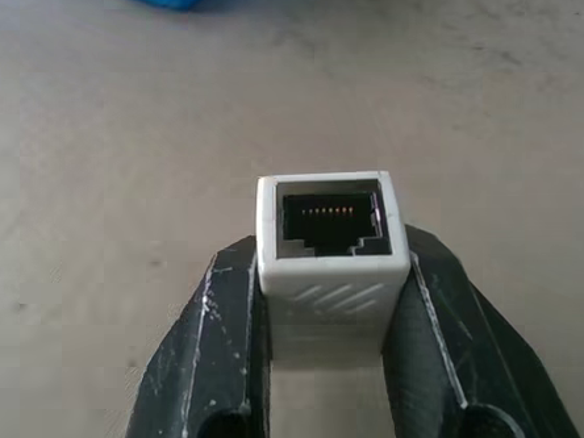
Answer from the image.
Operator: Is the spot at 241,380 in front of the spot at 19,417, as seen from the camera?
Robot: Yes
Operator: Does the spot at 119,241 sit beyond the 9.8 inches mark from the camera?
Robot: No
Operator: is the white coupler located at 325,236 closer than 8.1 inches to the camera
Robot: Yes
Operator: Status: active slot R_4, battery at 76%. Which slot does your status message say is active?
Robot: The active slot is R_4.
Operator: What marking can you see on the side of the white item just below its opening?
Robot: It has a few slanted, parallel raised stripes.
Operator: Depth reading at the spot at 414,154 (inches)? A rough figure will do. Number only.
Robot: 6
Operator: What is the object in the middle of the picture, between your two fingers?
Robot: It is a white network cable coupler with a socket facing the camera.
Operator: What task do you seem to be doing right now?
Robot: Gripping a network connector
